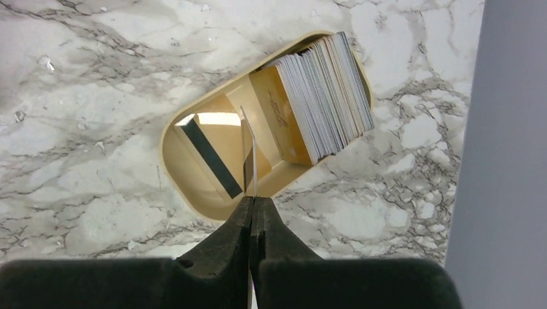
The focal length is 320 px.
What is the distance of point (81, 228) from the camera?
25.8cm

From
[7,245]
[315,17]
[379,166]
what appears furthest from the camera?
[379,166]

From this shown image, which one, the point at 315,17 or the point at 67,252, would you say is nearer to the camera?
the point at 67,252

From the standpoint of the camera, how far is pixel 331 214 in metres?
0.338

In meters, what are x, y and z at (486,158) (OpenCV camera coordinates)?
(0.266, 0.005, 0.392)

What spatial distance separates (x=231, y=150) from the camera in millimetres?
289

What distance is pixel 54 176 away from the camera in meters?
0.247

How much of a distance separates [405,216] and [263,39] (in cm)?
25.8

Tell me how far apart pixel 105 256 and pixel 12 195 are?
85 millimetres

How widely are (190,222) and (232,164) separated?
0.066 metres

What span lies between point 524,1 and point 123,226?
488mm

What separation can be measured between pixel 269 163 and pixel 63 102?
17.7 cm

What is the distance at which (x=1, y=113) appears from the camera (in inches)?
9.09

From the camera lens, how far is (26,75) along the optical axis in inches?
9.20

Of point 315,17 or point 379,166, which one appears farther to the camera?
point 379,166

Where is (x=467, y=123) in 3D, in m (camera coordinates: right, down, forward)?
(0.243, -0.039, 0.396)

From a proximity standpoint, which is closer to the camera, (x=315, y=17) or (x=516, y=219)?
(x=315, y=17)

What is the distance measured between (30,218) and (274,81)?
0.222m

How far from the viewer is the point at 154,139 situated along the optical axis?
0.883ft

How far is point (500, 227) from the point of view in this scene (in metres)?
0.377

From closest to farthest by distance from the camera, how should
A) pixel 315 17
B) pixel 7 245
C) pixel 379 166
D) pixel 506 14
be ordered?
pixel 7 245 → pixel 315 17 → pixel 379 166 → pixel 506 14

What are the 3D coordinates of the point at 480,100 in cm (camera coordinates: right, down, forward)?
(25.6, -6.7, 39.1)

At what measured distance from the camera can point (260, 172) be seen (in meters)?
0.299
